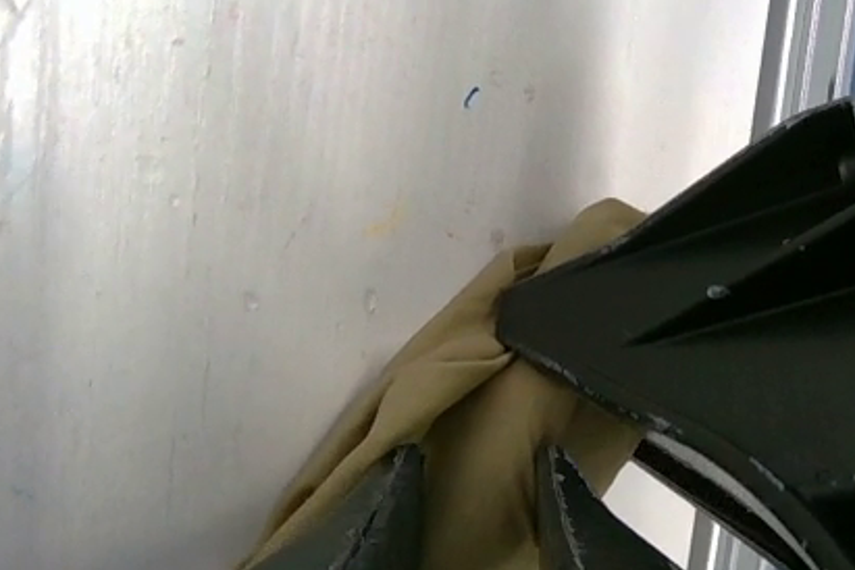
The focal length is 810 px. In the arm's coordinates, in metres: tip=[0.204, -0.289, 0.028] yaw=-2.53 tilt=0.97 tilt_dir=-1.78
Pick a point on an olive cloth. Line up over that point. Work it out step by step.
Olive cloth: pixel (454, 396)
Spot straight below the gripper: (480, 452)
Offset right in the image: about 0.000 m
Offset up in the image: about 0.009 m
Image right, in the arm's axes = (cos(yaw), sin(yaw)) = (cos(-2.53), sin(-2.53)) = (-0.819, -0.574)
Image up, in the arm's axes = (-sin(yaw), cos(yaw)) = (0.574, -0.819)
Move = offset right * image right + offset up * image up = 0.000 * (-0.819, -0.574) + 0.009 * (0.574, -0.819) = (0.005, -0.007) m
Goal = tip + move = (0.204, -0.289) + (0.005, -0.007) = (0.209, -0.296) m
Length of the move = sqrt(0.005^2 + (-0.007)^2) = 0.009 m
Lined up before the move (within 0.02 m)? 0.009 < 0.02, so yes
